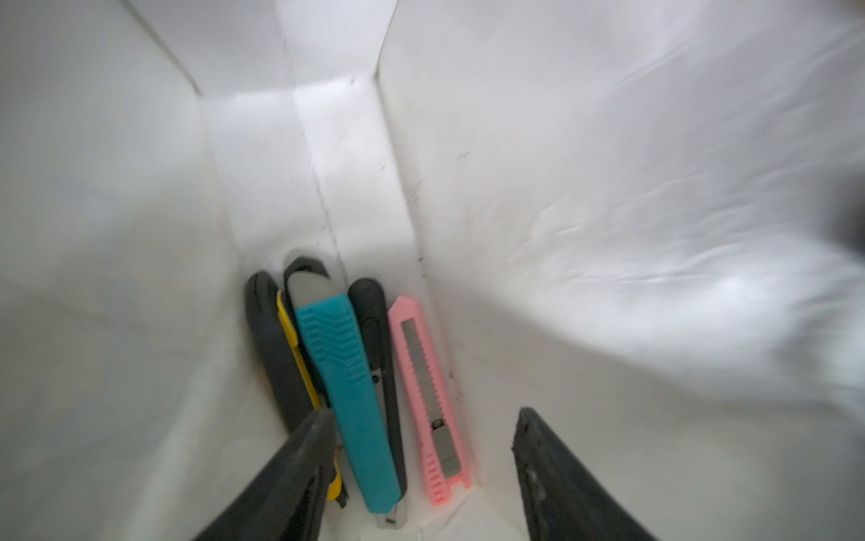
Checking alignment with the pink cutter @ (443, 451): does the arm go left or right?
right

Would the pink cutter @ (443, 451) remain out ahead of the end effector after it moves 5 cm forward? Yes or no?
yes

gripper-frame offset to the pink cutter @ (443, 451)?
1.1 cm to the right, 13.0 cm down and 7.6 cm forward

